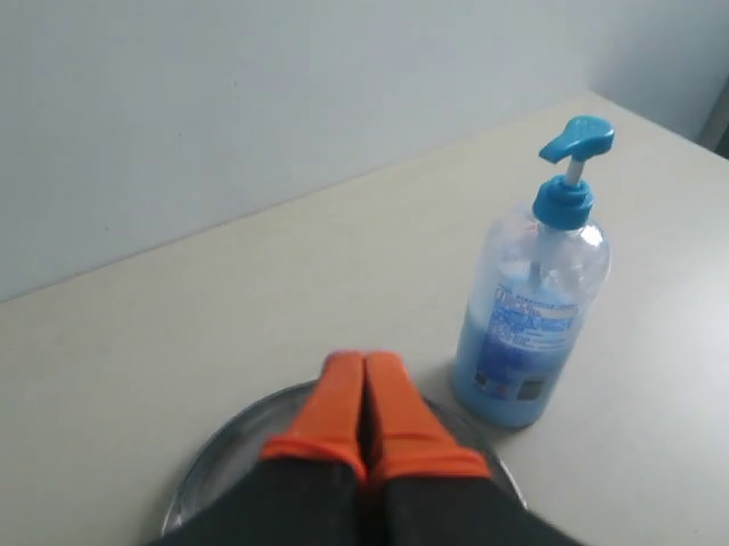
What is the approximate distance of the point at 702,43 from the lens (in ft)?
3.503

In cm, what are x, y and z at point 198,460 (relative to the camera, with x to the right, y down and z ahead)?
(-12.3, 15.9, 42.4)

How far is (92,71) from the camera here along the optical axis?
48.1cm

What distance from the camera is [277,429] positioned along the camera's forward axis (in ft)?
1.485

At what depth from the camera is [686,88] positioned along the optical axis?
1135mm

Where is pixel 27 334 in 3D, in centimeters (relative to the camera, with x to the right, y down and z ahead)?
(-31.0, 8.1, 52.6)

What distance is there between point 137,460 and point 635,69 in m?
0.971

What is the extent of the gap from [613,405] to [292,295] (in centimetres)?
31.5

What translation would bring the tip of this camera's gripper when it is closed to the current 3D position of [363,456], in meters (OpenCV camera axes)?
(-0.001, 0.007, -0.016)

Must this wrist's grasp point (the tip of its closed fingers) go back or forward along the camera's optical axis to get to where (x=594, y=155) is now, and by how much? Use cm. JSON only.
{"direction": "forward", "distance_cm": 21.4}

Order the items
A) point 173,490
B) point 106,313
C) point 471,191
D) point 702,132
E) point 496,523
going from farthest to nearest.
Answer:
point 702,132, point 471,191, point 106,313, point 173,490, point 496,523

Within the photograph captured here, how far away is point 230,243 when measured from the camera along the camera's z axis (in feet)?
2.065

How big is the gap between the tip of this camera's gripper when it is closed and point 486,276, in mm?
298

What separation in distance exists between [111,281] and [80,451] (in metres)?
0.191

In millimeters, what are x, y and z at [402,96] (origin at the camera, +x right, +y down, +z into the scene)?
(50, -190, 704)

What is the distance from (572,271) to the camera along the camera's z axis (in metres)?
0.370

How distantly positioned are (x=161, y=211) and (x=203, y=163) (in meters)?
0.068

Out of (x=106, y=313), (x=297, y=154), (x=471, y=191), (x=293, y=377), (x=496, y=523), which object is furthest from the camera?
(x=471, y=191)

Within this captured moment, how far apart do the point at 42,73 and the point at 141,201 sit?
0.509ft

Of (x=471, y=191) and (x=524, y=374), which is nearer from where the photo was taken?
(x=524, y=374)

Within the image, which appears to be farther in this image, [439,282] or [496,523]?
[439,282]

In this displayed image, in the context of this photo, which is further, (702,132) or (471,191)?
(702,132)

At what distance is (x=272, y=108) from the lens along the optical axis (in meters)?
0.604

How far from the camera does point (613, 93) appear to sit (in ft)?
3.251

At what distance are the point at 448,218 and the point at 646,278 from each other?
0.738 feet

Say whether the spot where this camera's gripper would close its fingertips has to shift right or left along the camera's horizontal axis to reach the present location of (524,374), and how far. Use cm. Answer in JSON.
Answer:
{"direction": "right", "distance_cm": 12.1}

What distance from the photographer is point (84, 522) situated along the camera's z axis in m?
0.401
